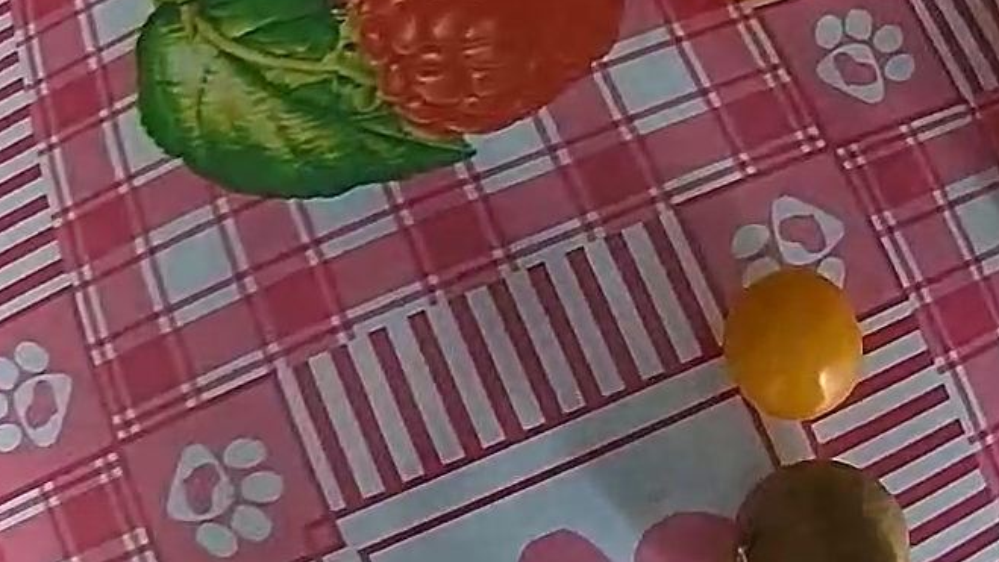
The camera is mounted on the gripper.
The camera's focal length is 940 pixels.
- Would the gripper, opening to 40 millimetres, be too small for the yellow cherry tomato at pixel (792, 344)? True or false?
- False
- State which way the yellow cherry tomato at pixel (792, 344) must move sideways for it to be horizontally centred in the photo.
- Left
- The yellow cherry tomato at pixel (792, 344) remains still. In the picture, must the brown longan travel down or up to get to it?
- Up
